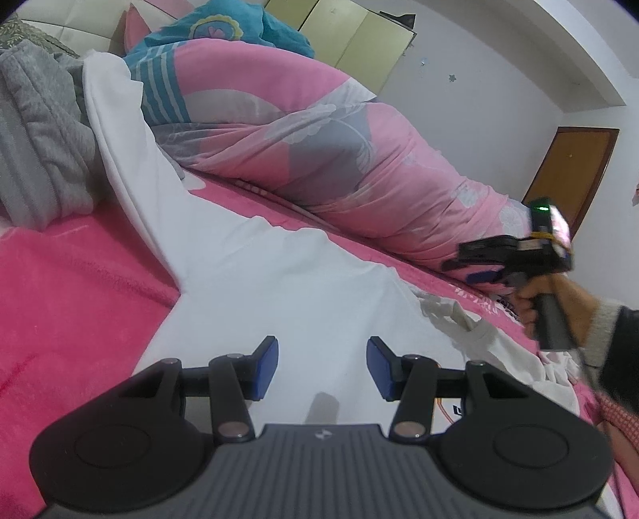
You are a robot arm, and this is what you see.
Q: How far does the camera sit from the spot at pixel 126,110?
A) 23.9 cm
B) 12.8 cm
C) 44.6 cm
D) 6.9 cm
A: A
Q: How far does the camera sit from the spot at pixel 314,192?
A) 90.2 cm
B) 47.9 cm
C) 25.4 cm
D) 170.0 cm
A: B
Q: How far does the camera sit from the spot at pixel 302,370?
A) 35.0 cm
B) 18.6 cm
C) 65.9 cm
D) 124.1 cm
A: B
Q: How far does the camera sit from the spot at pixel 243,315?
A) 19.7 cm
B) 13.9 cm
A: A
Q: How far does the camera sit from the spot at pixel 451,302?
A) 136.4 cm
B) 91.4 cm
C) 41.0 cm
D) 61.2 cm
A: C
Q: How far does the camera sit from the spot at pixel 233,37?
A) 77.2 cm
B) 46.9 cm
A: B
